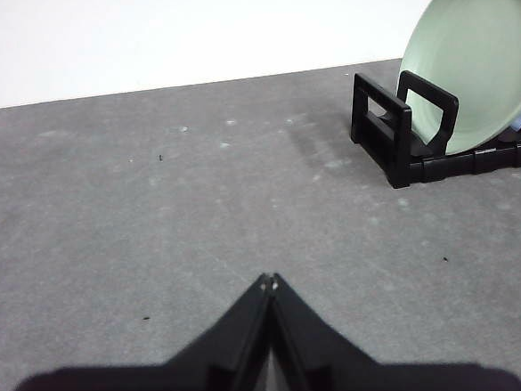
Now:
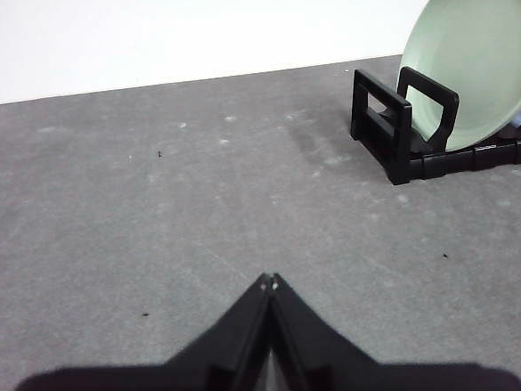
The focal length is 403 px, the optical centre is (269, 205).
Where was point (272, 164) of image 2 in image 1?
[273, 167]
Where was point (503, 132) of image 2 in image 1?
[503, 135]
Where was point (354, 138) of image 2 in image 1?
[355, 142]
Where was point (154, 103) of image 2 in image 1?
[155, 107]
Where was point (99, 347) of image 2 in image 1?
[100, 351]
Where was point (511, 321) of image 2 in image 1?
[511, 324]
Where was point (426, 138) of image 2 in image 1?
[426, 142]
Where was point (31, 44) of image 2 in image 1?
[33, 49]
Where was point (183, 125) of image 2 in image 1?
[184, 128]
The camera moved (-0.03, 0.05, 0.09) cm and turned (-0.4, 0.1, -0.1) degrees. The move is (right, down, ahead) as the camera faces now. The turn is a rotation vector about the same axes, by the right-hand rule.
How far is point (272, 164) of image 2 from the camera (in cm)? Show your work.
Same point in image 1: (273, 167)
Lens distortion: small
Corrected for the turn = (273, 167) rotated by (0.4, -0.1, 0.1) degrees = (272, 164)
Shift in x = 272 - 272 = 0 px, too small to triangulate
Depth ~ 43.5 cm
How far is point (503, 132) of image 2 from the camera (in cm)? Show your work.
Same point in image 1: (503, 135)
Lens distortion: small
Corrected for the turn = (503, 135) rotated by (0.4, -0.1, 0.1) degrees = (502, 133)
Shift in x = 502 - 503 = -1 px, too small to triangulate
Depth ~ 40.4 cm
